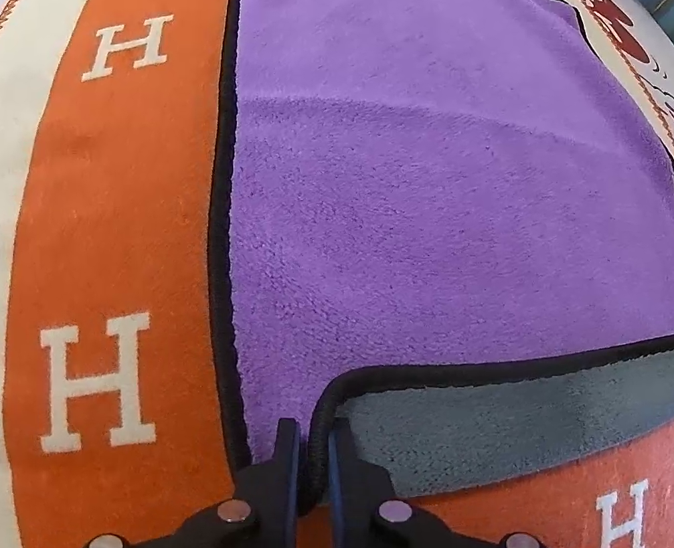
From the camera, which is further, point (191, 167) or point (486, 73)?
point (486, 73)

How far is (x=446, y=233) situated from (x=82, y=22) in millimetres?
239

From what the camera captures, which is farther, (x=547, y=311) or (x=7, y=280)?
(x=547, y=311)

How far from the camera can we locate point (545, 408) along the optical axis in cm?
14.2

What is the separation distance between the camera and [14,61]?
16.3cm

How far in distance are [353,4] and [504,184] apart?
138mm

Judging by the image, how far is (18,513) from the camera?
97 millimetres

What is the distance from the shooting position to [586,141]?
209 millimetres

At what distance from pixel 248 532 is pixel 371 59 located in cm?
20.6

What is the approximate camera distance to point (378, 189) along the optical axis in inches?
6.42

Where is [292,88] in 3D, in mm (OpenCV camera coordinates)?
(-18, -85, 174)

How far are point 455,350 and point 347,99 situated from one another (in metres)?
0.119

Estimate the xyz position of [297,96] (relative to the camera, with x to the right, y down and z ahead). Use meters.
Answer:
(-0.016, -0.080, 0.173)

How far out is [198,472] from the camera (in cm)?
11.9

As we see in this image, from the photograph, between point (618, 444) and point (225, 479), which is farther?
point (618, 444)

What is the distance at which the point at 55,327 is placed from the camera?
12.5 centimetres

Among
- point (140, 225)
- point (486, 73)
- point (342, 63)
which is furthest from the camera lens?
point (486, 73)

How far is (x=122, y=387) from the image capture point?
123mm

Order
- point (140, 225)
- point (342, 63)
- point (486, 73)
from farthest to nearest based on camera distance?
point (486, 73) > point (342, 63) > point (140, 225)

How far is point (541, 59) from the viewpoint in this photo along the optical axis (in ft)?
0.752

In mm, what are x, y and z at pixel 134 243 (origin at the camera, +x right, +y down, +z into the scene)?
(-75, -13, 141)
